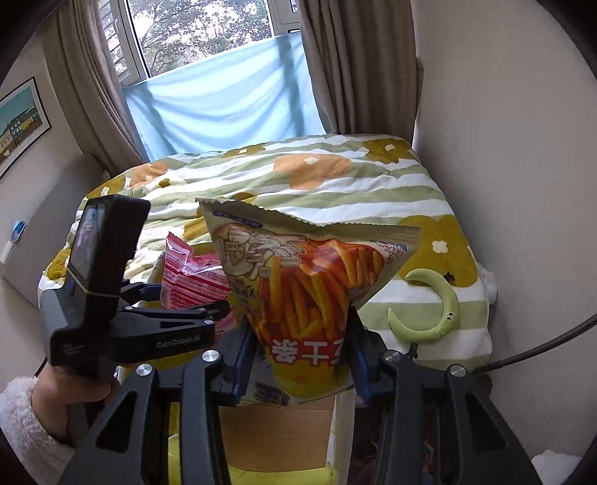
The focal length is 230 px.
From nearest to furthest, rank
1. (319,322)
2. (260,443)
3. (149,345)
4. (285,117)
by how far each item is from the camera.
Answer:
(319,322) < (149,345) < (260,443) < (285,117)

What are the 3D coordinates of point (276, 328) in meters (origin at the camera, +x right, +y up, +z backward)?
(-0.009, -0.028, -0.084)

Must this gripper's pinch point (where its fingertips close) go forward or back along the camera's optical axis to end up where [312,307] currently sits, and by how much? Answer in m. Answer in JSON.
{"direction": "back", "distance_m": 0.046}

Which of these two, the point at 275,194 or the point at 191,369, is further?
the point at 275,194

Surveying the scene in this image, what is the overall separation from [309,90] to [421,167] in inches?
31.93

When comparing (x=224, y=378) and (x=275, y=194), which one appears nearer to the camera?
(x=224, y=378)

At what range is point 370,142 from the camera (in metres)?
0.978

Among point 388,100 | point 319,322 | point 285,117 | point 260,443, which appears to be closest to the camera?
point 319,322

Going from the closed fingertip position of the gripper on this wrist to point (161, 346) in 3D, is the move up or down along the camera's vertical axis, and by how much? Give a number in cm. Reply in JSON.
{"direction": "down", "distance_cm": 1.9}

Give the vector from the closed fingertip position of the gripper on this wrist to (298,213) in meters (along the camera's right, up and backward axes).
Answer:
(-0.005, 0.171, -0.618)

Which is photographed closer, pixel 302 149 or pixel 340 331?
pixel 340 331

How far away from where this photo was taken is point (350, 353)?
3.41 inches

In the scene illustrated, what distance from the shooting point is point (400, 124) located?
1038mm

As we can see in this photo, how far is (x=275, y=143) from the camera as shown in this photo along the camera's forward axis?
1089 millimetres

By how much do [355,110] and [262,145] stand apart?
54.7 cm

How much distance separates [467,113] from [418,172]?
32.8 cm

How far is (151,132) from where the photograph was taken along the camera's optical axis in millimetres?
1194

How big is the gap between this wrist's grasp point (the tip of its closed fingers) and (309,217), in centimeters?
62.5

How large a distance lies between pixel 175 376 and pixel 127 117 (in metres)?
1.719

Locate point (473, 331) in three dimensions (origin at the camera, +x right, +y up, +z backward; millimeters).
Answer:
(418, -186, -412)

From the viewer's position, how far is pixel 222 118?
1.201 metres

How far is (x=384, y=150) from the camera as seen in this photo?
0.910 m

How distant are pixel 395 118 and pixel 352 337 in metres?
1.332

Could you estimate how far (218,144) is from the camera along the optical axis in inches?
52.50

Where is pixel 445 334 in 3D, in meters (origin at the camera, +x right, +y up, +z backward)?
(0.330, -0.181, -0.423)

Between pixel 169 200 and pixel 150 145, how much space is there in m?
0.846

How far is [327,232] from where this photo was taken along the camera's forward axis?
0.342ft
